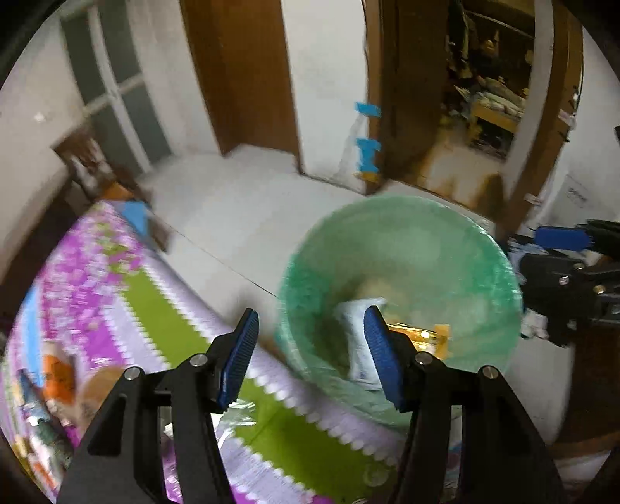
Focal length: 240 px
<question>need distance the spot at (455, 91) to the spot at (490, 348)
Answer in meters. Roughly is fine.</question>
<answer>~3.05 m</answer>
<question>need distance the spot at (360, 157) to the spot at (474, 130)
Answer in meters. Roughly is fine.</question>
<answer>~1.60 m</answer>
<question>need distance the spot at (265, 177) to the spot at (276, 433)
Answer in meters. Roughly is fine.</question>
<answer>~1.62 m</answer>
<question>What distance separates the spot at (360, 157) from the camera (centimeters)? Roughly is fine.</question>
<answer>That's 117 cm.</answer>
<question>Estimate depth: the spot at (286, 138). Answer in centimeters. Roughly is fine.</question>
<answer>Maybe 162 cm.</answer>
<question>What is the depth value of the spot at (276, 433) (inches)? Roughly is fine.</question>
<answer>It's roughly 4 in from the lens.</answer>
